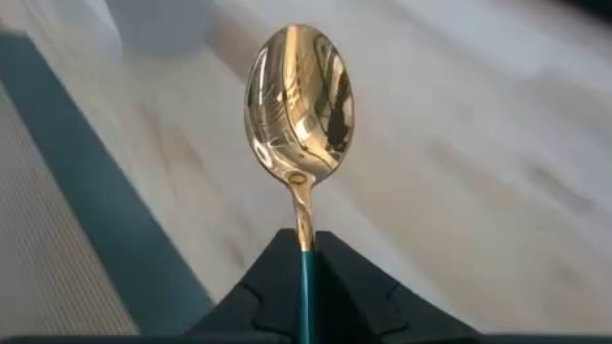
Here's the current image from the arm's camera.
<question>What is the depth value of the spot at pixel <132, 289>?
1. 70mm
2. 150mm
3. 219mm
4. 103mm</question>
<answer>2</answer>
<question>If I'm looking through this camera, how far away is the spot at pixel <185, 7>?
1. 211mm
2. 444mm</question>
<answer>1</answer>
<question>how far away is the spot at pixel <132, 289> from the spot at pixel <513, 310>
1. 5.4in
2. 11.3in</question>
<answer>1</answer>
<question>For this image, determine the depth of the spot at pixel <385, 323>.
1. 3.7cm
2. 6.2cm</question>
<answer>2</answer>
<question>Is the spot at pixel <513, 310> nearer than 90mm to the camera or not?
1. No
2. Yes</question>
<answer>1</answer>
